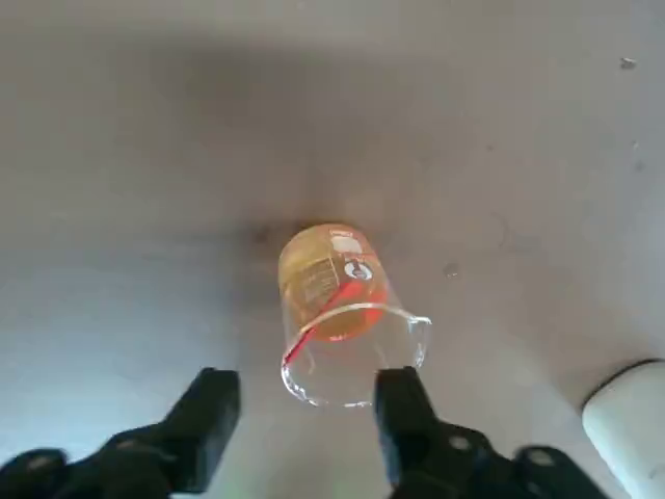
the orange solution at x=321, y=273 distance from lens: 228 millimetres
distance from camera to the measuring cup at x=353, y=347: 258 millimetres
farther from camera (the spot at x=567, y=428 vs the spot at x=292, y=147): the spot at x=567, y=428
